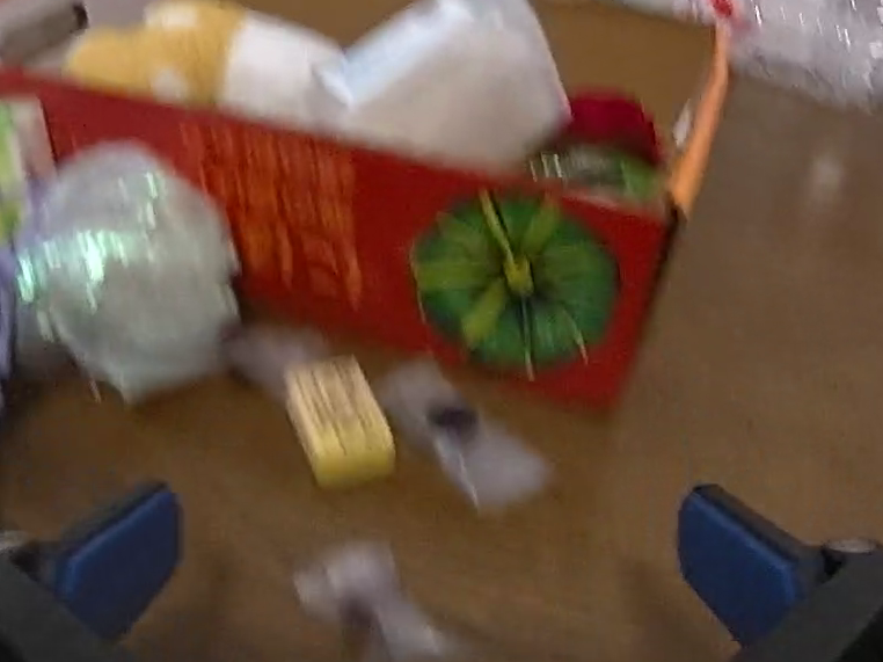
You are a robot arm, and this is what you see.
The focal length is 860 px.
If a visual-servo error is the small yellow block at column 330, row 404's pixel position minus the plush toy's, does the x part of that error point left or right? right
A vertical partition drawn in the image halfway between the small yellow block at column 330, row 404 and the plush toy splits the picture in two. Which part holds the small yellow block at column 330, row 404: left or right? right
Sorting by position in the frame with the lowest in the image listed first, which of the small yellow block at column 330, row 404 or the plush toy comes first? the small yellow block
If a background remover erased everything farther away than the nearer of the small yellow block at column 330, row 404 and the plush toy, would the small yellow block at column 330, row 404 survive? yes
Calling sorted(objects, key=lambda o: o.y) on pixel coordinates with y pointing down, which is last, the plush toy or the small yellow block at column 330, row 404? the small yellow block
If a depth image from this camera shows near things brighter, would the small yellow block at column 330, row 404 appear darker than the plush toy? no
